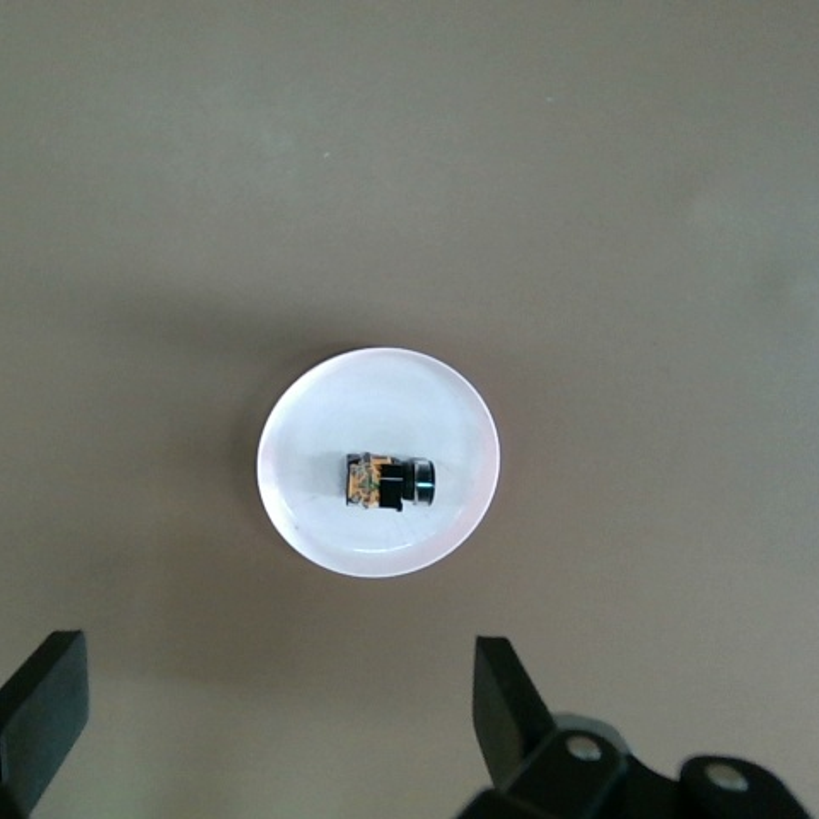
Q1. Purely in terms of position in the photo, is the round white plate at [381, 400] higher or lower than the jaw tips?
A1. Higher

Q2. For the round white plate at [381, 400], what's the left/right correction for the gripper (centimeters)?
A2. Right by 5.3 centimeters

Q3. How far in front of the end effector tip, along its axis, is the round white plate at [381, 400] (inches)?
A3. 13.4 inches

